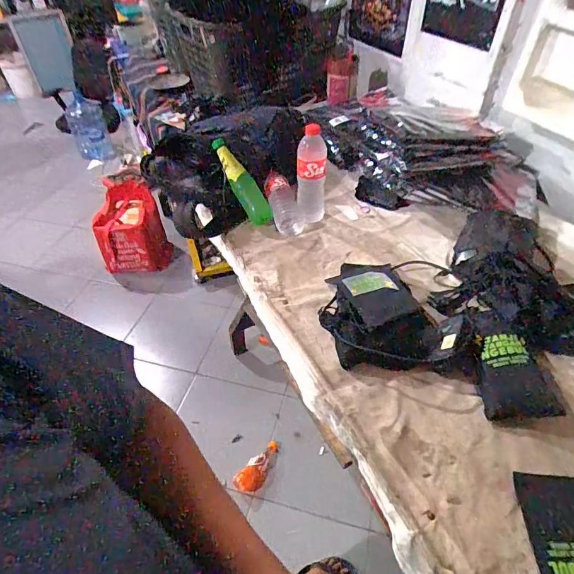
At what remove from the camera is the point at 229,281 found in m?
2.01

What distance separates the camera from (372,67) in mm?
1328

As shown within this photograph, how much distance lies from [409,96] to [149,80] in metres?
1.10

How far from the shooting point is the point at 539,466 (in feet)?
1.67

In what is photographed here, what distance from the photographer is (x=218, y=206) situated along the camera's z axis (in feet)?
3.15

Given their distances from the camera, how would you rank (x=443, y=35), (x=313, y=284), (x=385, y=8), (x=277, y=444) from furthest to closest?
(x=277, y=444) → (x=385, y=8) → (x=443, y=35) → (x=313, y=284)

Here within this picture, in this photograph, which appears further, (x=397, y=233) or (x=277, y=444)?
(x=277, y=444)

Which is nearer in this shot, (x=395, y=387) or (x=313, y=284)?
(x=395, y=387)

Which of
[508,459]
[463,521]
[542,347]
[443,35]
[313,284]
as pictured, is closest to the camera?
[463,521]

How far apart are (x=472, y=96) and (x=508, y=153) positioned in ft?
0.69

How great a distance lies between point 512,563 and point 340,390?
281 mm

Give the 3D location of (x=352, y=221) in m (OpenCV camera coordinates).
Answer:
(0.157, -0.158, 0.943)

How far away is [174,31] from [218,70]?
377 millimetres

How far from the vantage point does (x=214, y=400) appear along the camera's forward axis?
5.427ft

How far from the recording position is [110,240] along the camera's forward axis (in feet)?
6.85

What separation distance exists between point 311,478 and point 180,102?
142.5cm

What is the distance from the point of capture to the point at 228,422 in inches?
62.73

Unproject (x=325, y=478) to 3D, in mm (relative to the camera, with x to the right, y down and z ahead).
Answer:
(136, 681, 1401)

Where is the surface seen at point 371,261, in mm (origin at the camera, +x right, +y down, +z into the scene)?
(179, -54, 832)

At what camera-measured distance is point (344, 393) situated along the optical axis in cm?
60.1

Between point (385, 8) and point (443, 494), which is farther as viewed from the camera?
point (385, 8)

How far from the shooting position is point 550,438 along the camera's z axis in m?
0.53

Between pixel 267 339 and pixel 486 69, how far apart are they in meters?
1.23
